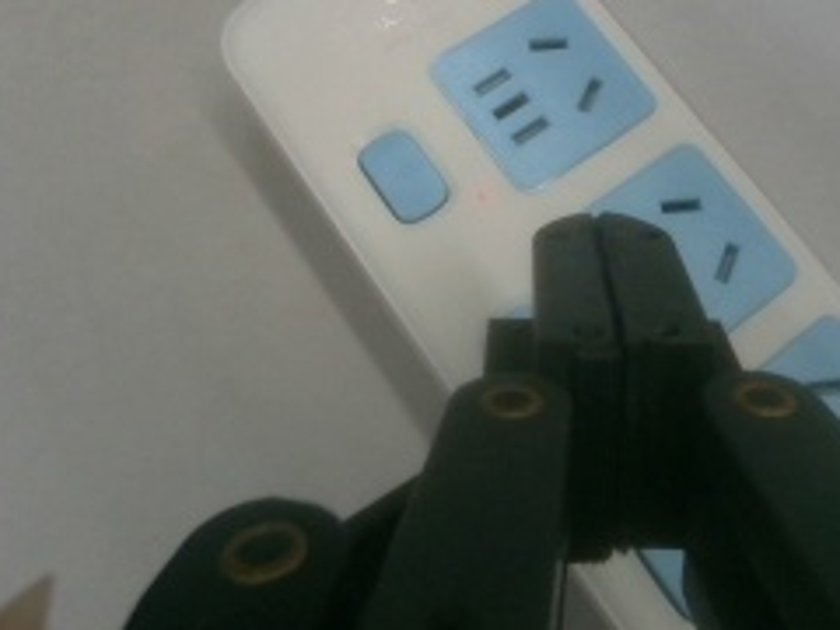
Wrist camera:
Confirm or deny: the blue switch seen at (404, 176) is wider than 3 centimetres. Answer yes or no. no
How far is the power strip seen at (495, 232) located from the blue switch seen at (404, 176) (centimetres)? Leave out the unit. 2
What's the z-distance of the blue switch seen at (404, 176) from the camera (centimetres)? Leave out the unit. 14
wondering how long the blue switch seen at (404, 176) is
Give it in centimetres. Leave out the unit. 2
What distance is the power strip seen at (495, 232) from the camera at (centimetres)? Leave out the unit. 14
